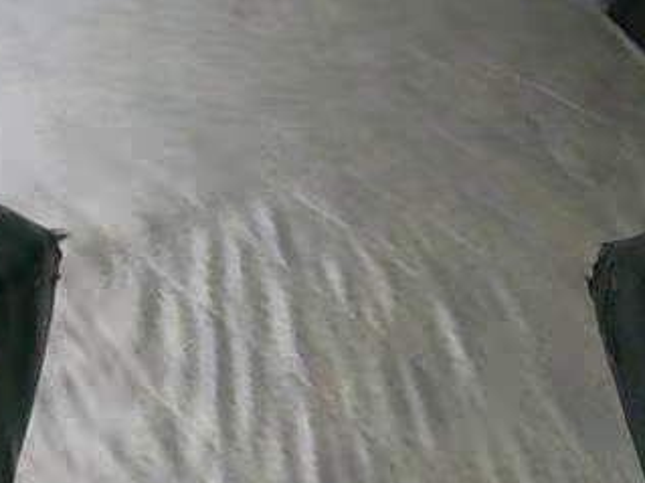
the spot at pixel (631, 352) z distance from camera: 0.098 metres
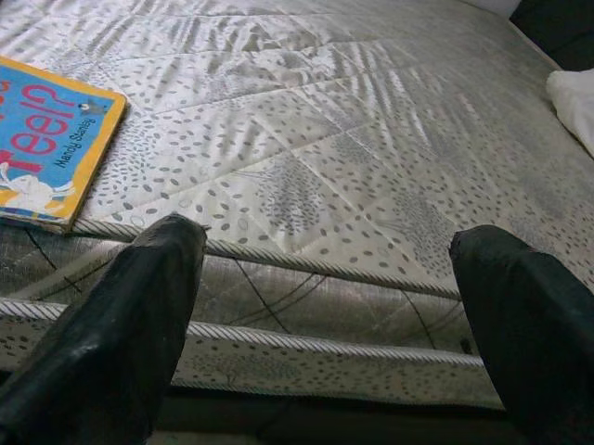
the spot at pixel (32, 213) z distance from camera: 0.234 metres
